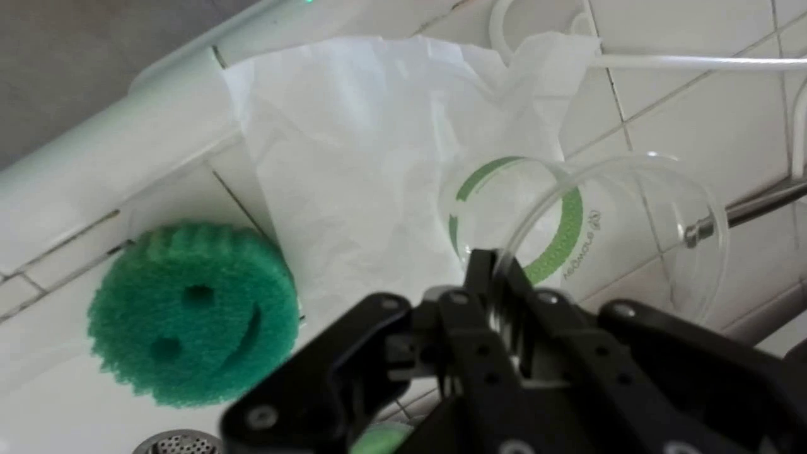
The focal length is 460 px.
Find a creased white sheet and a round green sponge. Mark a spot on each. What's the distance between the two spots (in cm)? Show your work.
Creased white sheet: at (354, 145), depth ≈ 25.5 cm
Round green sponge: at (195, 321), depth ≈ 23.3 cm
Difference in the image plane ≈ 12.1 cm
Depth difference = 25.5 − 23.3 = 2.2 cm
Total distance = √(difference in the image plane² + depth difference²) = √(12.1² + 2.2²) = 12.3 cm
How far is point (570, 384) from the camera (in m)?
0.10
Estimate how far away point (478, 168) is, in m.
0.24
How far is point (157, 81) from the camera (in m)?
0.23
